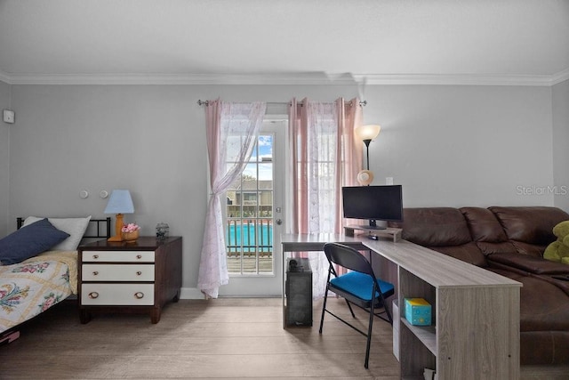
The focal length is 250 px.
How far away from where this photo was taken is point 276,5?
183 centimetres

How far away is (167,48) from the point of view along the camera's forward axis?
2.35 metres

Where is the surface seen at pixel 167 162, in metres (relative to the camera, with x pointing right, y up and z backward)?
(-1.38, 0.32, -2.91)

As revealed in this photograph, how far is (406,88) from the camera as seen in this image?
2.95 meters

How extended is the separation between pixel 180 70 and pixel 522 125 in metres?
4.06

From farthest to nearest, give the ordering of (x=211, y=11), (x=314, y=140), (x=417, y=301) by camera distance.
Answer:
1. (x=314, y=140)
2. (x=211, y=11)
3. (x=417, y=301)

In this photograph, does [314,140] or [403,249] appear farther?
[314,140]

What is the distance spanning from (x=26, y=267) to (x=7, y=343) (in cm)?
56

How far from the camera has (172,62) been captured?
2607 millimetres

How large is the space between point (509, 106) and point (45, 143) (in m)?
5.50

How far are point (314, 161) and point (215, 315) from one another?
76.1 inches

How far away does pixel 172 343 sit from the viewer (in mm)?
2039

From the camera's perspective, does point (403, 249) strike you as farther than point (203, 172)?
No

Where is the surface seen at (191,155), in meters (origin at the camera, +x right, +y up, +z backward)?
(-1.10, 0.41, -2.92)

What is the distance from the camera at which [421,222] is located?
2561 mm

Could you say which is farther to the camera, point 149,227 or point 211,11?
point 149,227

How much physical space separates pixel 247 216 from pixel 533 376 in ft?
8.60

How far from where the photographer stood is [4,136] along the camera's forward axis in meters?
2.82

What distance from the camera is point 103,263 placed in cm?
234

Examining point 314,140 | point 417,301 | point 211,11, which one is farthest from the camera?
point 314,140

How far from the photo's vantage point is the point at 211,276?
8.97ft

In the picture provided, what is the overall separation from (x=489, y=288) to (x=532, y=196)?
2.65 m

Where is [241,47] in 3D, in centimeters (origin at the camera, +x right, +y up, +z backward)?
(-41, 135, -234)
